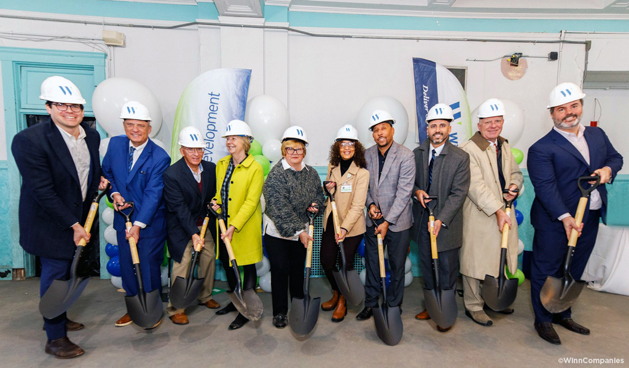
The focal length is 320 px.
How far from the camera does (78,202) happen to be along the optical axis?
2.40 meters

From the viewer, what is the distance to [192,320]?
2961 mm

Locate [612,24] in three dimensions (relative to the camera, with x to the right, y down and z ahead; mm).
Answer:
(4204, -2255, 4539)

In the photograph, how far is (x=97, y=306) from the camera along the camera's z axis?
3.28 meters

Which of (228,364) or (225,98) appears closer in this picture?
(228,364)

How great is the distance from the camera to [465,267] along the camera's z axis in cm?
292

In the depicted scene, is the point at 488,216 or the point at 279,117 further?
the point at 279,117

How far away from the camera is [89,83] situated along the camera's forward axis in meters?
4.17

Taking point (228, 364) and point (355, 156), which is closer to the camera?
point (228, 364)

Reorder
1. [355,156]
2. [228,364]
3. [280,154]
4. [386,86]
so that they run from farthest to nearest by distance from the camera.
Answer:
1. [386,86]
2. [280,154]
3. [355,156]
4. [228,364]

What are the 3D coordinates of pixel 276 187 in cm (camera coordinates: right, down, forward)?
(-30, 3, 255)

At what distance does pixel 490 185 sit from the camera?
2.79 m

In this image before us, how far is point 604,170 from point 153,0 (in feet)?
16.9

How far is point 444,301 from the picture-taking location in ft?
8.24

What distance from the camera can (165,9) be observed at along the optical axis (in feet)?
13.8

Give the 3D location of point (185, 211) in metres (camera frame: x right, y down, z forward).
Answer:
(-1.08, 0.23, 2.71)

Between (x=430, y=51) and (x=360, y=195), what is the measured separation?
9.47ft

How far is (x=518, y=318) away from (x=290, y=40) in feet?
13.6

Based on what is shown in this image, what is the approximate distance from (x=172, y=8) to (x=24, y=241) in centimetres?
333

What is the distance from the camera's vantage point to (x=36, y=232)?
7.46ft

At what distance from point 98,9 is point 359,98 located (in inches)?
140

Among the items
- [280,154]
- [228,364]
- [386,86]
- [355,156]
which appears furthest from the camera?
[386,86]

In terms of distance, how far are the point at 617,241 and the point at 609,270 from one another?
1.18 feet
